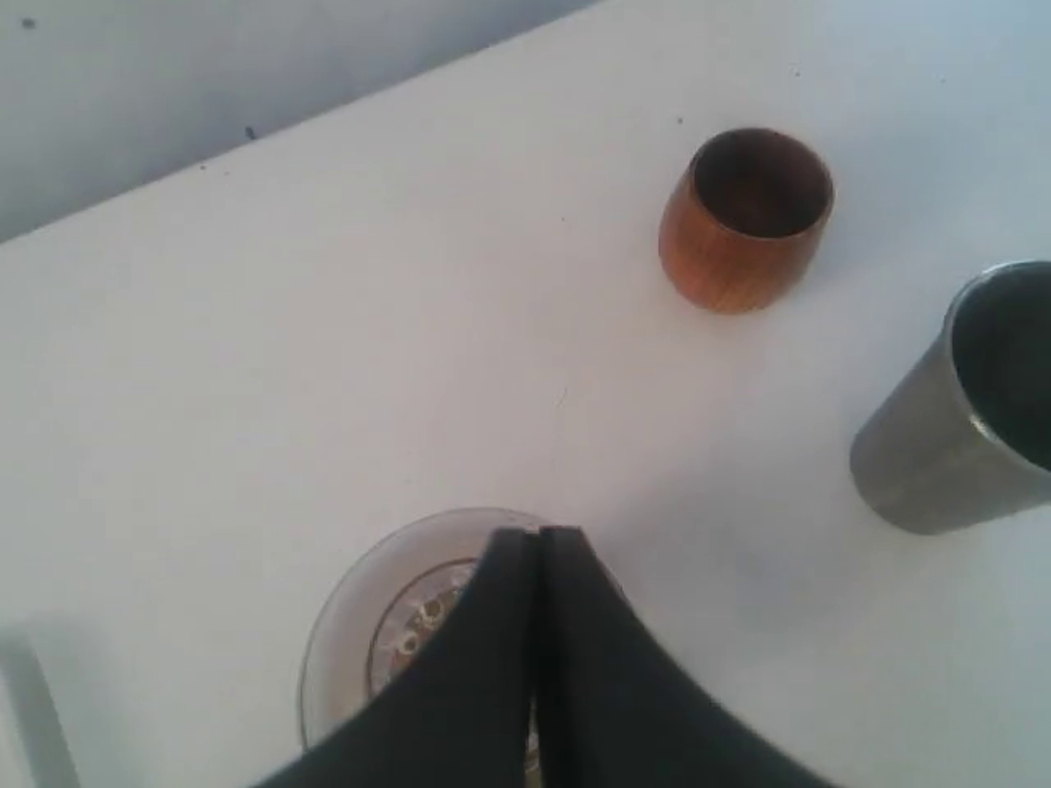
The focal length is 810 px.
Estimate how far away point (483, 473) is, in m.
0.392
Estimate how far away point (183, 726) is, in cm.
34.2
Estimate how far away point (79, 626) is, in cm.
35.9
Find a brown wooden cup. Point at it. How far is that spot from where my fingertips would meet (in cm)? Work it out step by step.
Where the fingertips would meet: pixel (534, 573), depth ≈ 12.0 cm
Brown wooden cup: pixel (749, 206), depth ≈ 40.5 cm
Ahead = object depth − fingertip depth = 40.5 − 12.0 = 28.5 cm
Right of the fingertips ≈ 11.1 cm
Down from the fingertips ≈ -10.8 cm
Total distance = √(ahead² + right² + down²) = √(28.5² + 11.1² + (-10.8)²) = 32.4 cm
